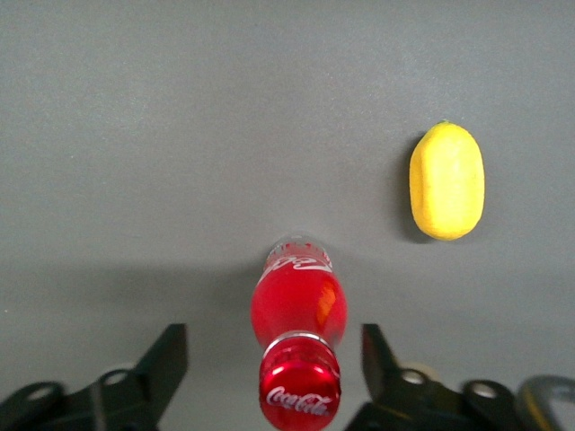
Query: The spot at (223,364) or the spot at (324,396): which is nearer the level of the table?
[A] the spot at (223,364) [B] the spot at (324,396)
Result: [A] the spot at (223,364)
